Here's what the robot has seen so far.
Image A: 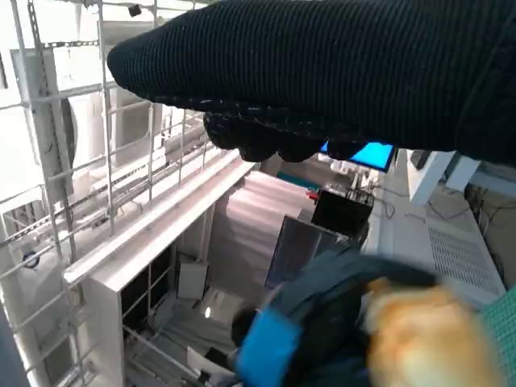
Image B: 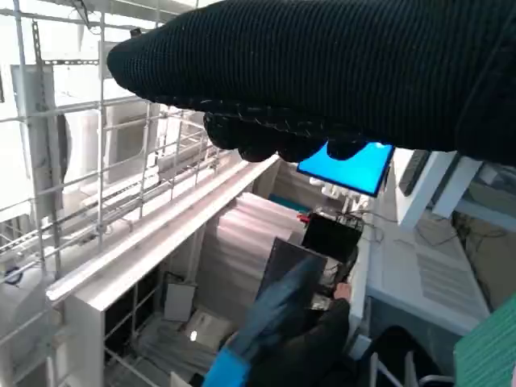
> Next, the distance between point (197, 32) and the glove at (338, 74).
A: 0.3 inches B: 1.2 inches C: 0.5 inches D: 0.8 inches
B
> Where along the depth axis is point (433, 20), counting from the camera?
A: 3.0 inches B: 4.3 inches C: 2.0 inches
C
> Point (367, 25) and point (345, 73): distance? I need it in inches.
0.3 inches
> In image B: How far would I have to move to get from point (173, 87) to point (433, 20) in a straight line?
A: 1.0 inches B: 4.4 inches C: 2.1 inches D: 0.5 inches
C
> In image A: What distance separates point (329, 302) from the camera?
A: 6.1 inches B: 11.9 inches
A
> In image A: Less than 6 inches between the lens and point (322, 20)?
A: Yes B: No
A
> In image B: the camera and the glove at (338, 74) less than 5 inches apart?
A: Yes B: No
A
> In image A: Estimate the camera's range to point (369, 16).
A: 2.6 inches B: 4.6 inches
A
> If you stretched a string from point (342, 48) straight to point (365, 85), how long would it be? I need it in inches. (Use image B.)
0.3 inches
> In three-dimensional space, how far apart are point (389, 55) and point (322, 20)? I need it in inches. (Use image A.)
0.6 inches
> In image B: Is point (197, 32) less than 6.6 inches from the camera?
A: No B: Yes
B
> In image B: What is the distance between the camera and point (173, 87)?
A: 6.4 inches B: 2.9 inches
B
